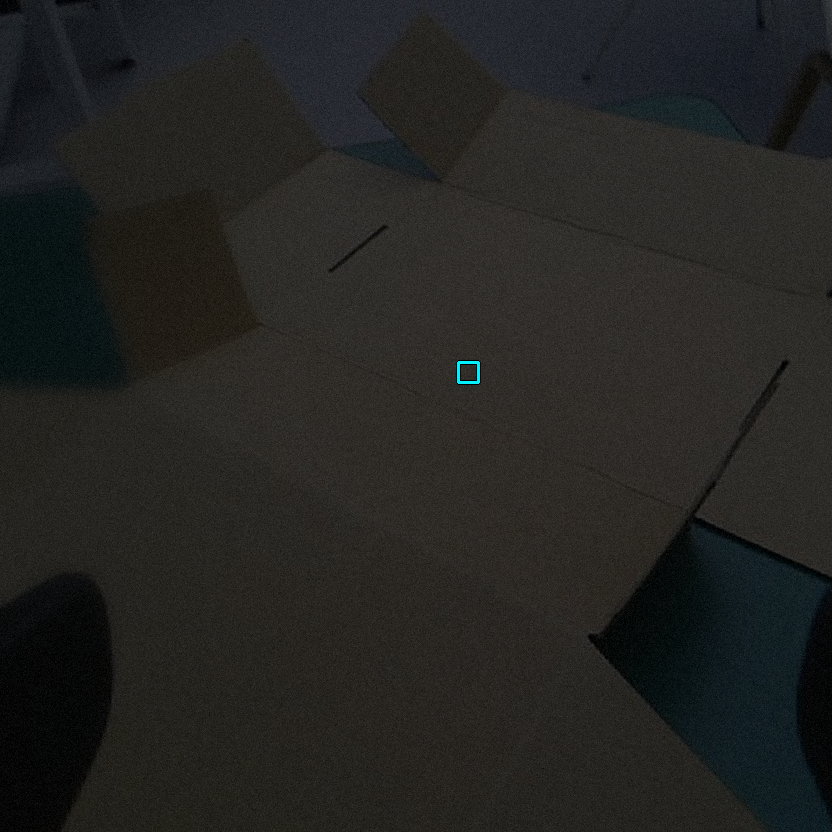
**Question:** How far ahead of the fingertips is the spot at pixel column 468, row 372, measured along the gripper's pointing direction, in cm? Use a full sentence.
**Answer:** The remaining forward travel before the fingers are even with the spot at pixel column 468, row 372 is 37.7 centimetres.

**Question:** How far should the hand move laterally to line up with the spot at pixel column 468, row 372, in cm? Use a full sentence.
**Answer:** To be in line with the spot at pixel column 468, row 372, the fingertips should slide 1.0 centimetres to the right.

